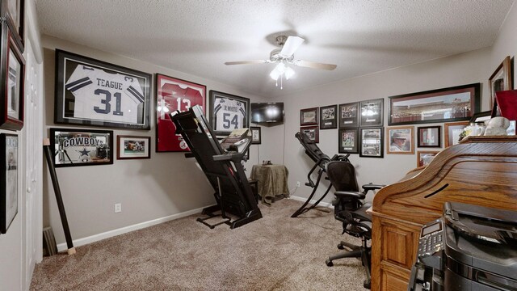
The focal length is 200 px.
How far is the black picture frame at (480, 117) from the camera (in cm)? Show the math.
Edges: (469, 119), (490, 116)
Real span ≈ 22.3 cm
Apparent span = √((490 − 469)² + (119 − 116)²) = 21 px
Depth = focal length × real span / apparent span = 200 × 22.3 / 21 = 212.4 cm
